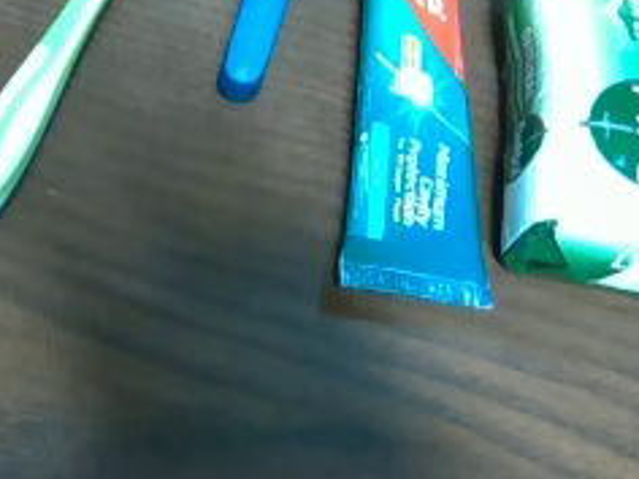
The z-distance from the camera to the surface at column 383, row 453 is 19 cm.
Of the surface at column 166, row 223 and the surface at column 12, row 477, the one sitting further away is the surface at column 166, row 223.
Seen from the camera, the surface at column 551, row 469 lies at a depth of 20 cm.
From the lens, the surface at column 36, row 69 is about 19 cm away.
